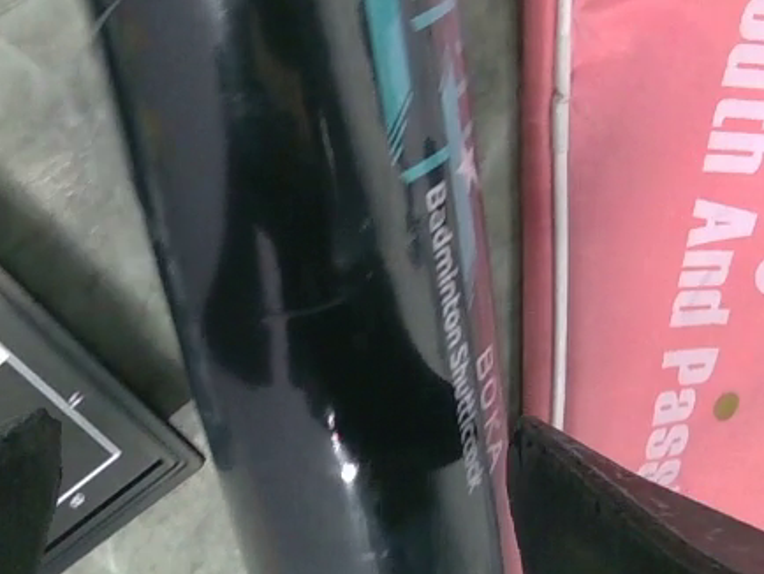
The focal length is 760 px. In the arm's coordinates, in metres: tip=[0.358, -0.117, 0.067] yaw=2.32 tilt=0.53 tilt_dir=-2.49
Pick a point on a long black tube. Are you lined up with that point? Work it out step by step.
Long black tube: pixel (277, 9)
Spot straight below the gripper: (284, 424)
Offset right in the picture: about -0.002 m
Offset up in the picture: about 0.074 m
Picture right, in the arm's axes = (cos(yaw), sin(yaw)) = (cos(2.32), sin(2.32)) = (-0.681, 0.732)
Picture up, in the arm's axes = (-sin(yaw), cos(yaw)) = (-0.732, -0.681)
Move = offset right * picture right + offset up * picture up = -0.002 * (-0.681, 0.732) + 0.074 * (-0.732, -0.681) = (-0.053, -0.052) m
New position = tip + move = (0.358, -0.117) + (-0.053, -0.052) = (0.305, -0.169) m
Length of the move = sqrt((-0.053)^2 + (-0.052)^2) = 0.074 m
Lined up (within 0.02 m)? 0.074 >= 0.02, so no
